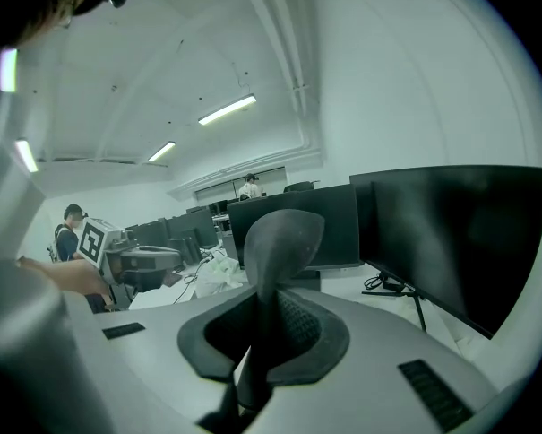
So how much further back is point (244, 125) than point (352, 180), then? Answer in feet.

Approx. 7.7 ft

